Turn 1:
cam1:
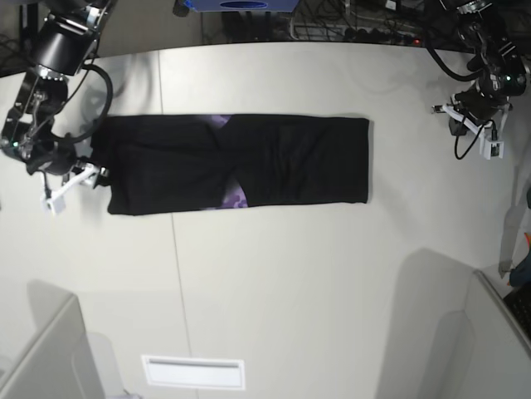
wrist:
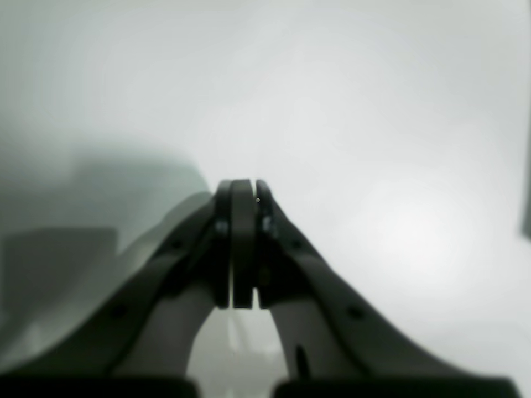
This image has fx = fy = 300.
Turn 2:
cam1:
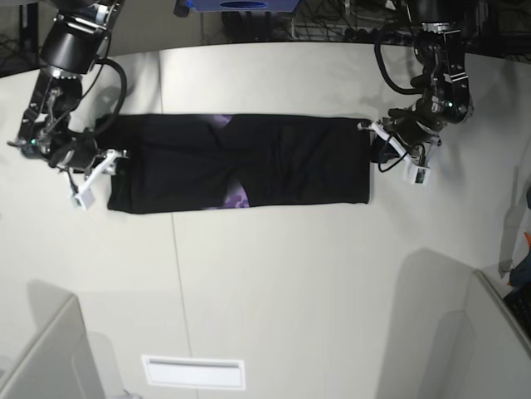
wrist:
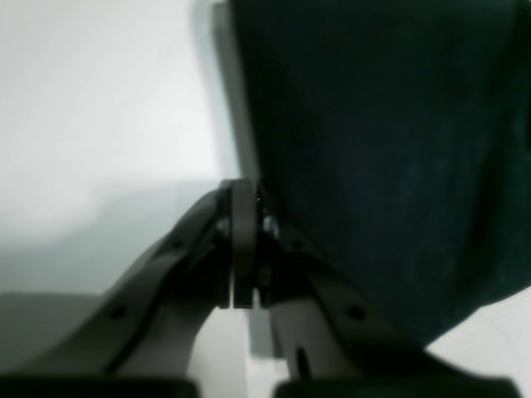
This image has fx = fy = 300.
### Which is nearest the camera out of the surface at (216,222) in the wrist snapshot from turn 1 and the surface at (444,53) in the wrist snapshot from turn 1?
the surface at (216,222) in the wrist snapshot from turn 1

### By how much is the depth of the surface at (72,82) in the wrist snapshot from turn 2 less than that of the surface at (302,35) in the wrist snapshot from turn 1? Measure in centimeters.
3.5cm

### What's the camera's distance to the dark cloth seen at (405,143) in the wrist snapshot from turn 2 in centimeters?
roughly 14.8cm

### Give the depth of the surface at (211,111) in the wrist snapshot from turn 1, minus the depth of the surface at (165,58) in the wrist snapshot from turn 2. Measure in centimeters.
2.1cm

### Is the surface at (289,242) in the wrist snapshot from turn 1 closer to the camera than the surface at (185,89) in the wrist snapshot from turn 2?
yes

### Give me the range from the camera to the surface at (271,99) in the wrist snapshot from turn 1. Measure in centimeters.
roughly 13.5cm

